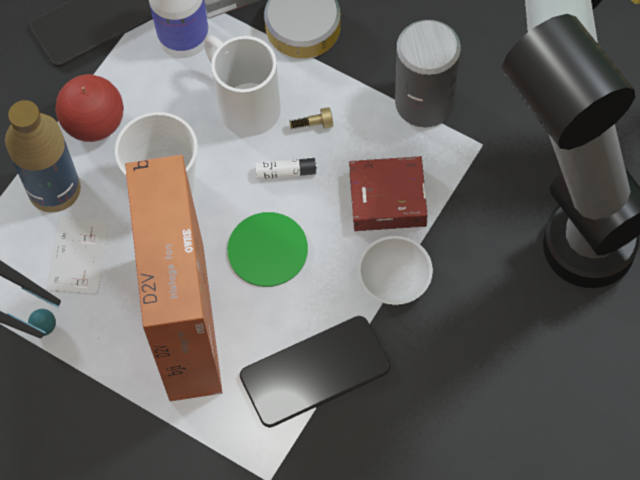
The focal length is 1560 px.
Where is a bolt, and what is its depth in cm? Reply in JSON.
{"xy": [314, 120], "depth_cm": 169.8}
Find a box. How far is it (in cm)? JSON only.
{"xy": [173, 278], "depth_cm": 141.4}
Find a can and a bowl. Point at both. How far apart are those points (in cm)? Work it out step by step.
Can: at (302, 26), depth: about 172.7 cm
Bowl: at (395, 270), depth: about 163.4 cm
Gap across the image: about 28.7 cm
Depth gap = 172.7 - 163.4 = 9.3 cm
Total distance = sqrt(gap across the image^2 + depth gap^2) = sqrt(28.7^2 + 9.3^2) = 30.2 cm
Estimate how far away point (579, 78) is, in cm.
120.5
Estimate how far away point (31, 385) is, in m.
1.596
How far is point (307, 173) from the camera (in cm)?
167.7
